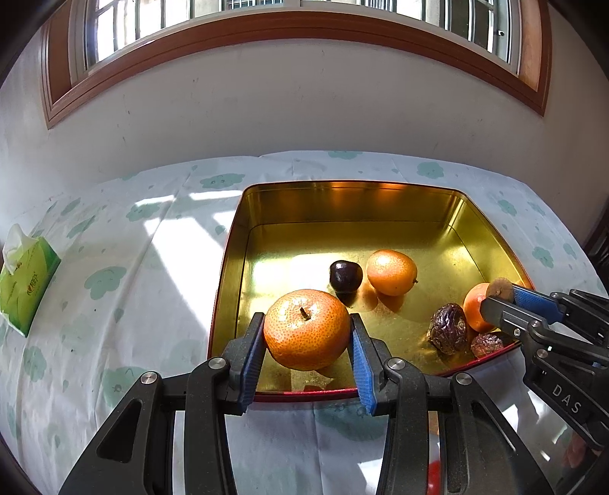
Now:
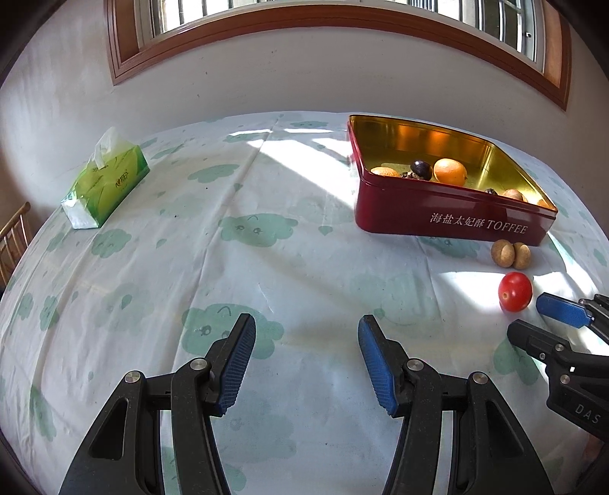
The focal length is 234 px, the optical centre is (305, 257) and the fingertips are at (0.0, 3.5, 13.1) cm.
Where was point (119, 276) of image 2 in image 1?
[47, 410]
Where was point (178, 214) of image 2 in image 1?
[74, 348]
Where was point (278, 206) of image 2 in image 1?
[152, 356]
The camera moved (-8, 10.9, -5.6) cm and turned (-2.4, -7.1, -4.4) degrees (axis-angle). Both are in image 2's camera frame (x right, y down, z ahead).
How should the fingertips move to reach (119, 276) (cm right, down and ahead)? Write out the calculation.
Match in image 1: (47, 410)
Lens distortion: too large to triangulate
Depth by eye ≈ 16.3 cm
Right of the camera ≈ -17.0 cm
Down from the camera ≈ 1.7 cm
Offset = (right, down, depth) − fingertips = (-17.0, 1.7, 16.3) − (0.0, 3.5, 13.1) = (-17.0, -1.8, 3.2) cm
Between the fingers? no
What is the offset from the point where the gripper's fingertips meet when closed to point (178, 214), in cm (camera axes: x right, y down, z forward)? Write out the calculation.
Match in image 1: (74, 348)
Lens distortion: too large to triangulate
Depth by eye ≈ 21.3 cm
Right of the camera ≈ -13.1 cm
Down from the camera ≈ -4.4 cm
Offset = (right, down, depth) − fingertips = (-13.1, -4.4, 21.3) − (0.0, 3.5, 13.1) = (-13.1, -7.9, 8.2) cm
Between the fingers? no
